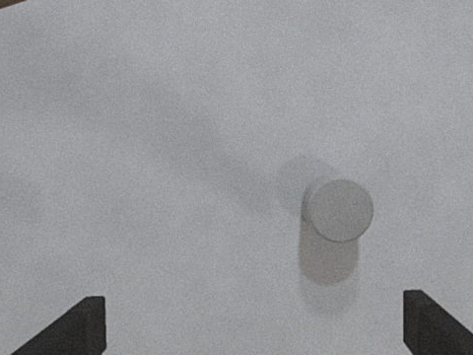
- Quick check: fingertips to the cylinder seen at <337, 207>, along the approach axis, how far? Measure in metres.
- 0.062 metres or so.
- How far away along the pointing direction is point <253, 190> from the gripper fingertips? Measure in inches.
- 3.5 inches along the approach axis.
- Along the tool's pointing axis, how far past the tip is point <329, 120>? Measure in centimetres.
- Roughly 8.9 centimetres.
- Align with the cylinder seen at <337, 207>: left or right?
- The answer is right.
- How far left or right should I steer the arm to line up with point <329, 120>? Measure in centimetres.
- About 3.8 centimetres right.
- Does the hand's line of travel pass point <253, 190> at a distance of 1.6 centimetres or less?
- No
